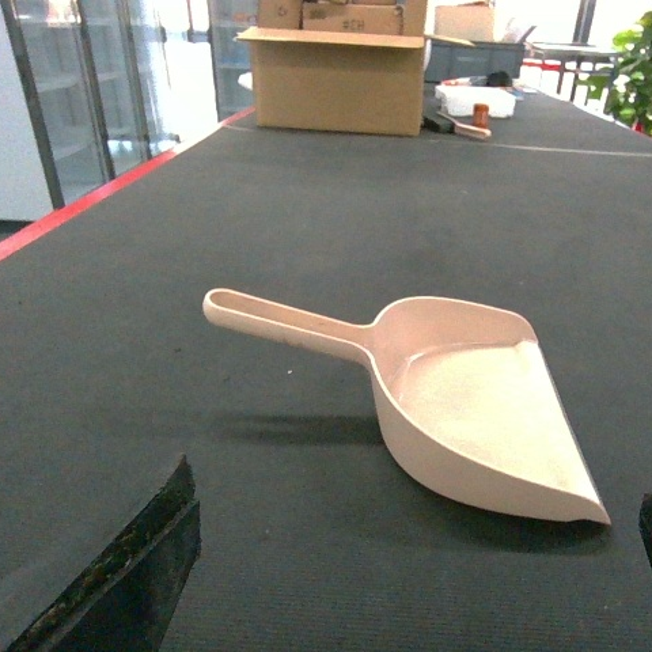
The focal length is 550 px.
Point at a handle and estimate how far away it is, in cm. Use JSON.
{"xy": [253, 315], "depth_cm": 37.7}
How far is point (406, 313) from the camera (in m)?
0.483
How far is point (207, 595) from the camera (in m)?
0.298
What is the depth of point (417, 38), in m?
1.317
